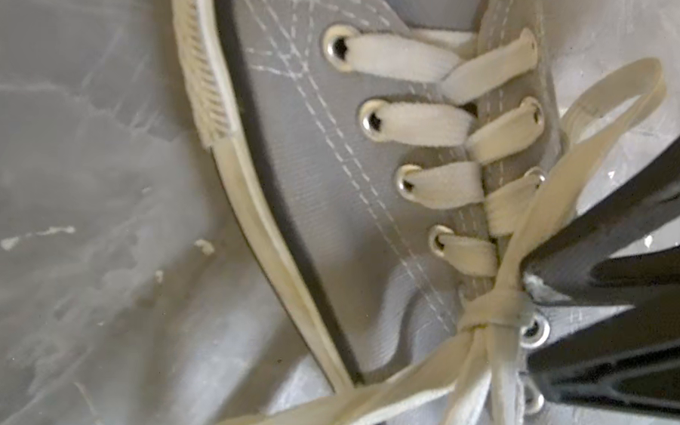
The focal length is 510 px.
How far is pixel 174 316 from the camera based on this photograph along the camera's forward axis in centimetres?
14.0

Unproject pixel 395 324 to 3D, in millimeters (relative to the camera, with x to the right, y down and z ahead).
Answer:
(15, 26, 128)

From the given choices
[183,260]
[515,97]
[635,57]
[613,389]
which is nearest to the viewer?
[613,389]

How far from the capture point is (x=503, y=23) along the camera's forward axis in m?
0.114

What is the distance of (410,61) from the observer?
11.2 centimetres

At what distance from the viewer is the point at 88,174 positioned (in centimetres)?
13.3

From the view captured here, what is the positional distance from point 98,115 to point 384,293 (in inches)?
2.86

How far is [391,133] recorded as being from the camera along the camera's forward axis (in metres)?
0.117

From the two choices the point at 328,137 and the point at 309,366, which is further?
the point at 309,366

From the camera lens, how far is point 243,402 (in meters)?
0.146

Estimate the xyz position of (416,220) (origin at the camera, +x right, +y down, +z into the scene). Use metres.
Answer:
(0.019, 0.002, 0.124)

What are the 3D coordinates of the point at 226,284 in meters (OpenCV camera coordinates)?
(-0.026, 0.017, 0.143)

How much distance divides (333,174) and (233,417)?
2.66 inches

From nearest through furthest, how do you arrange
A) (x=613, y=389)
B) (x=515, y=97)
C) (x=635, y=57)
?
(x=613, y=389)
(x=515, y=97)
(x=635, y=57)

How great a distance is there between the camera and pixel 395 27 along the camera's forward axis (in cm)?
11.1

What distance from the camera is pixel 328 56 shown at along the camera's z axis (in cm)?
11.4

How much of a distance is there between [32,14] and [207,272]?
6.1 cm

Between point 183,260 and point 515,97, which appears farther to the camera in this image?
point 183,260

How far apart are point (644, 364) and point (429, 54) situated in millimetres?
75

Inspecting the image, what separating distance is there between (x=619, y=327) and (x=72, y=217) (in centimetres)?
11.7

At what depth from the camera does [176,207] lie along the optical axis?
0.139m

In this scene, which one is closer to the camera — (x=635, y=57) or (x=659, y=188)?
(x=659, y=188)

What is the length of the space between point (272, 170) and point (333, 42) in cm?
2.9
